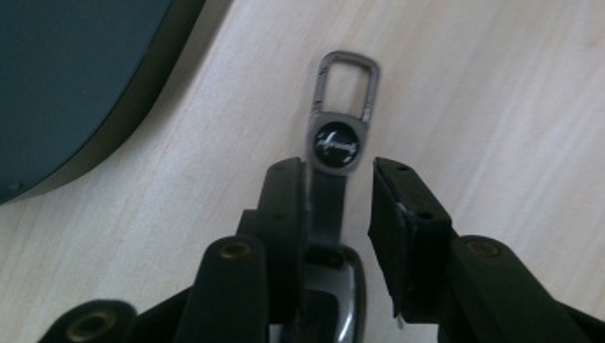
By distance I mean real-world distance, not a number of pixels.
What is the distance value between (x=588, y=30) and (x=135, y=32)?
0.166 meters

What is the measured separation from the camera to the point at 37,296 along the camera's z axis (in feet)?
0.439

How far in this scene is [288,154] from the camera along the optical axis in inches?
5.39

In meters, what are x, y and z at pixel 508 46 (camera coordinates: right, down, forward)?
(0.076, -0.047, 0.139)

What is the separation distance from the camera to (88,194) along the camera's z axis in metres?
0.132

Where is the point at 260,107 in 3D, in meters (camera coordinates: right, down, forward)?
(-0.015, -0.023, 0.134)

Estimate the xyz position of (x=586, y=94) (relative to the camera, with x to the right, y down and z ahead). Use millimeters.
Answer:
(109, -29, 144)

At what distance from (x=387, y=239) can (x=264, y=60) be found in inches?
3.04

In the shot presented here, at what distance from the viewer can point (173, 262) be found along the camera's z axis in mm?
137

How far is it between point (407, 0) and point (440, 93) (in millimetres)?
35

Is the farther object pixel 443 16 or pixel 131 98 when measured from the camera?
pixel 443 16

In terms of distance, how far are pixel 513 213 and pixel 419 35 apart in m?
0.077

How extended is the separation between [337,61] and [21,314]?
0.144 meters

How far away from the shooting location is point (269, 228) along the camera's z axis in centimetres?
7.4

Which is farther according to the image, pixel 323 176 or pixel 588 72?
pixel 588 72

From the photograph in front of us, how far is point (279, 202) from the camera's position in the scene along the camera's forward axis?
82mm

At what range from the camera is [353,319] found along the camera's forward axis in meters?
0.102

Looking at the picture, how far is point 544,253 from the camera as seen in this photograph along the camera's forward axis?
14.9 cm

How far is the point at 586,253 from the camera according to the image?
0.493 feet

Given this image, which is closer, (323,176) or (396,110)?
(323,176)
